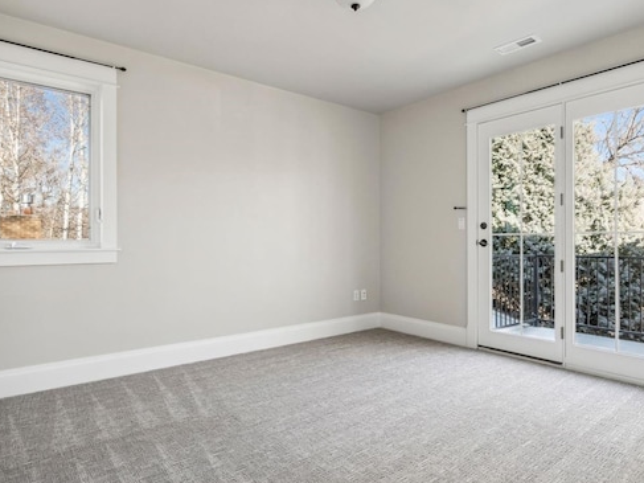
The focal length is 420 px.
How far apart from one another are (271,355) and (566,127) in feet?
10.4

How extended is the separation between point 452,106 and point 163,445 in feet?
12.5

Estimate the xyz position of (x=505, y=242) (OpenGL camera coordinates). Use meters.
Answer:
(1.68, -0.01, -3.79)

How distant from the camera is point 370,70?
3.80 m

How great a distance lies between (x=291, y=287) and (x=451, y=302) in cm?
165

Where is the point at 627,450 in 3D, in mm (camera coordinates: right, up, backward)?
(1520, -1039, -2022)

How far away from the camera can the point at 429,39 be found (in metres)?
3.17

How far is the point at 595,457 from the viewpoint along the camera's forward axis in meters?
1.97

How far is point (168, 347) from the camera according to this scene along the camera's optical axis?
362 centimetres

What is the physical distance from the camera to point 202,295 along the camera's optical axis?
3.83 metres

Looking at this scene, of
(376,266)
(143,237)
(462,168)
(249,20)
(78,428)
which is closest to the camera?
(78,428)

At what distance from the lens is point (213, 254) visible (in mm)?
3899

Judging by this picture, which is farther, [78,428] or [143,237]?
[143,237]

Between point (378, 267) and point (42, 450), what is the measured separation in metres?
3.69

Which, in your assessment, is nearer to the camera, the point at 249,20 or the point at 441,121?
the point at 249,20

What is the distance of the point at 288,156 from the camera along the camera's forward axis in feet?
14.5

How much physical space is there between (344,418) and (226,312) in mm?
1831

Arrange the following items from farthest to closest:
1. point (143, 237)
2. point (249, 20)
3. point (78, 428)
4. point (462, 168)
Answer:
1. point (462, 168)
2. point (143, 237)
3. point (249, 20)
4. point (78, 428)

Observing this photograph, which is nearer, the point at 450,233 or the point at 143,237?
the point at 143,237

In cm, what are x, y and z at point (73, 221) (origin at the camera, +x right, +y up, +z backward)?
(-188, 15, -332)

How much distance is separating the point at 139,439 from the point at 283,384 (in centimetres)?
107

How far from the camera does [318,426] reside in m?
2.39

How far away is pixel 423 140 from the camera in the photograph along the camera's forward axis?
4568 mm
